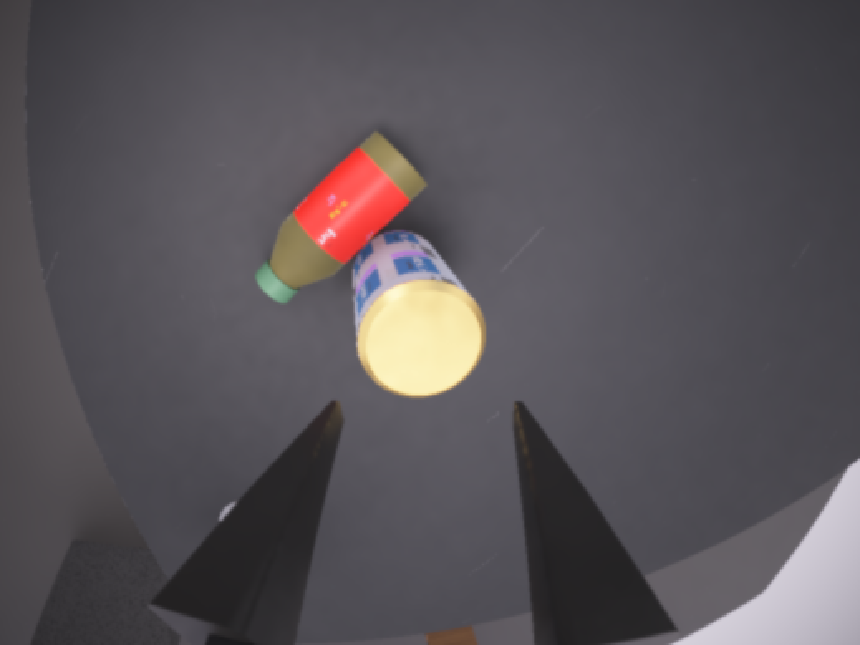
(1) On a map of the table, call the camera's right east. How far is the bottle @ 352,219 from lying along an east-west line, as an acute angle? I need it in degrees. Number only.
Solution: 42
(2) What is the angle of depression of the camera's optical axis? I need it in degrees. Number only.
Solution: 64
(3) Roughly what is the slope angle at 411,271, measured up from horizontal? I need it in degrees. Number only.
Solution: 90
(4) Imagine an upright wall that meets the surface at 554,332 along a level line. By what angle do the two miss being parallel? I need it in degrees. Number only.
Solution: 90
